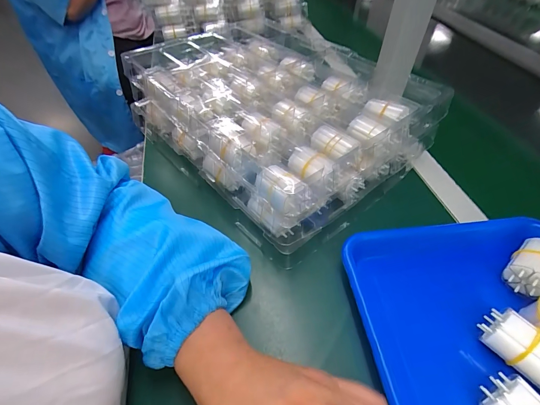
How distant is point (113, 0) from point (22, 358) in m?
1.309

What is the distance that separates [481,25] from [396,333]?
4.989ft

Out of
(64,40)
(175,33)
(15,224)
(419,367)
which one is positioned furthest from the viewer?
(64,40)

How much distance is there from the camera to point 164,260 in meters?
0.257

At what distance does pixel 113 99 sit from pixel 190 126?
952 mm

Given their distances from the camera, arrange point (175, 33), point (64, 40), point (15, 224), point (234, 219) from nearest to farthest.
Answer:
1. point (15, 224)
2. point (234, 219)
3. point (175, 33)
4. point (64, 40)

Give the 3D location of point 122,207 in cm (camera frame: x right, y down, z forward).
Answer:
(-14.2, 0.4, 28.5)

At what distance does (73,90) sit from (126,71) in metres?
0.948

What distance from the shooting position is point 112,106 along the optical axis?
3.951 ft

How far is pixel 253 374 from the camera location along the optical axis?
8.29 inches

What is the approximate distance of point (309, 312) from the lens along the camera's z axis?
304 mm

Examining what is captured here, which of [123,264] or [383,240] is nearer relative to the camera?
[123,264]

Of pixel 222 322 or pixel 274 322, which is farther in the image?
pixel 274 322

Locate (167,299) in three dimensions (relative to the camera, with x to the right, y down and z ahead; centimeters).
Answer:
(-7.9, 7.5, 23.0)

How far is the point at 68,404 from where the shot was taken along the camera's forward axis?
167 mm

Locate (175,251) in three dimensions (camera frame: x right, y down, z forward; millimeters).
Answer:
(-84, 44, 265)

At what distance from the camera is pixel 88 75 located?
111.3 centimetres

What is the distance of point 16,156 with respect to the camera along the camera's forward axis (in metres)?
0.204

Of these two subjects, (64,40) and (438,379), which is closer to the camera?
(438,379)

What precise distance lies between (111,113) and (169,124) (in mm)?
937

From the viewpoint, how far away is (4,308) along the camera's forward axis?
15.9 centimetres

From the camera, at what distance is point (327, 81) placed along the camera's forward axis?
47.8 centimetres

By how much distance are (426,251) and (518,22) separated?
4.060 ft
